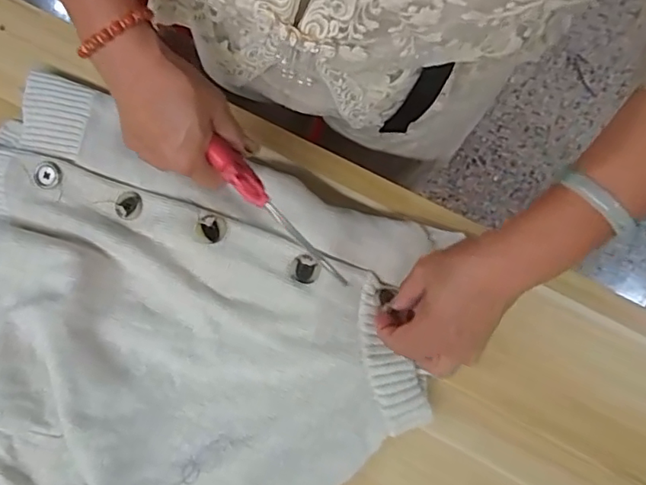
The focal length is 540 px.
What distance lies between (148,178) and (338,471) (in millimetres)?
314

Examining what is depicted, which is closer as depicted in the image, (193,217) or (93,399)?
(93,399)

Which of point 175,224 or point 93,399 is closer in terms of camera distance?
point 93,399

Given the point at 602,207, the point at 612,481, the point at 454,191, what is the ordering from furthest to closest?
1. the point at 454,191
2. the point at 612,481
3. the point at 602,207

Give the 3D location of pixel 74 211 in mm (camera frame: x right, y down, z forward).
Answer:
(-232, -28, 472)

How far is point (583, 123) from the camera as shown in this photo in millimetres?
1367

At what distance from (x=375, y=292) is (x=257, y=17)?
0.880 feet

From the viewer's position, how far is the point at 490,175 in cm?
131.1

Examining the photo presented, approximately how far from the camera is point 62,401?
403 mm

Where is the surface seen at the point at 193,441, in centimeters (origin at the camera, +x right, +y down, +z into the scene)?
(-11.2, 17.1, 45.0)

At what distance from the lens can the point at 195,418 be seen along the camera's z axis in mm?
455

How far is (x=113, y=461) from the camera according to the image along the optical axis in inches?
16.30

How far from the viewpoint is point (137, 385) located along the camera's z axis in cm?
43.8

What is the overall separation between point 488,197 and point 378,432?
0.941 m

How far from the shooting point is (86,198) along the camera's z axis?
0.485 metres

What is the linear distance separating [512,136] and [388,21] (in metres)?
1.132

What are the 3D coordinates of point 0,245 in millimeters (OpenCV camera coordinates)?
(-296, 3, 455)

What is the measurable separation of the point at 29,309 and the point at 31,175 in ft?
0.446

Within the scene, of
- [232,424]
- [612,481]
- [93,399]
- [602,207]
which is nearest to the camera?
[602,207]

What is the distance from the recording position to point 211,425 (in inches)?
18.03

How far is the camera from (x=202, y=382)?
1.506 ft

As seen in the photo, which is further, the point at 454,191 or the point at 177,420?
the point at 454,191

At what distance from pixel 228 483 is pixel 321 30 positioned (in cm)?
35.6
